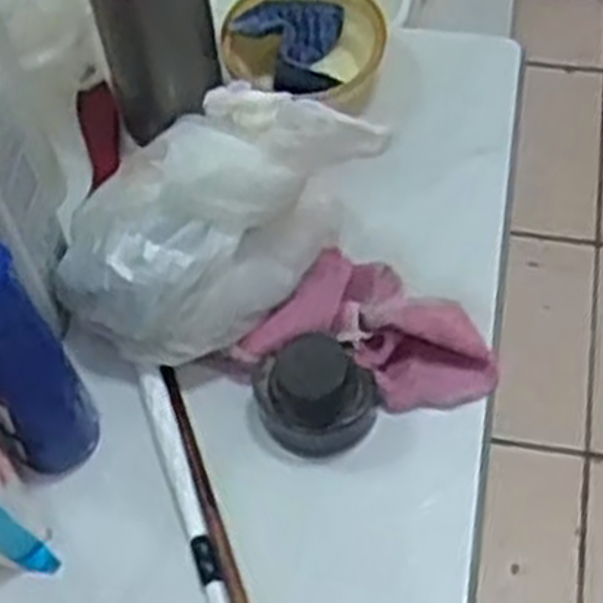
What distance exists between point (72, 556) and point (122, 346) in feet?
0.35

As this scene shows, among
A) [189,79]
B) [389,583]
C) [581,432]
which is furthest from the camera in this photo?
[581,432]

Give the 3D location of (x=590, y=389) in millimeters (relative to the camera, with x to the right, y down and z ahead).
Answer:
(387, 116, 1597)

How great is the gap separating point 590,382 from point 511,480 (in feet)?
0.68

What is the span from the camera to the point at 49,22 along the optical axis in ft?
2.23

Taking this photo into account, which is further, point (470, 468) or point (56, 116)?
point (56, 116)

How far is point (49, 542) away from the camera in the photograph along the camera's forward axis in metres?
0.60

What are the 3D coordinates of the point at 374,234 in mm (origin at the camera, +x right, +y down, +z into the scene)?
(44, -41, 710)

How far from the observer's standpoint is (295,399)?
58.0 cm

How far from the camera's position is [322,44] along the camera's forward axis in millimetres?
763

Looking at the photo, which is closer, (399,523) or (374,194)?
(399,523)

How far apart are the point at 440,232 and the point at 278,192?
0.523 feet

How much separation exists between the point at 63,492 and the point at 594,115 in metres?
1.33

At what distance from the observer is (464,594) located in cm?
58.3

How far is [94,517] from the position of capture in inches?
24.21

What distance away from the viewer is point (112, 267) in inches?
23.50

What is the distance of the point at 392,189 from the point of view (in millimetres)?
695

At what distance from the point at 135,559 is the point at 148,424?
0.222 feet

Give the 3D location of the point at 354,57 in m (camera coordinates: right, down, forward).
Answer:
(0.034, -0.159, 0.759)

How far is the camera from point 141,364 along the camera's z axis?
63.5cm

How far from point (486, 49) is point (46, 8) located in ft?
0.91

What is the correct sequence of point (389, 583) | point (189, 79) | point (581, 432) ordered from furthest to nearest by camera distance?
1. point (581, 432)
2. point (189, 79)
3. point (389, 583)
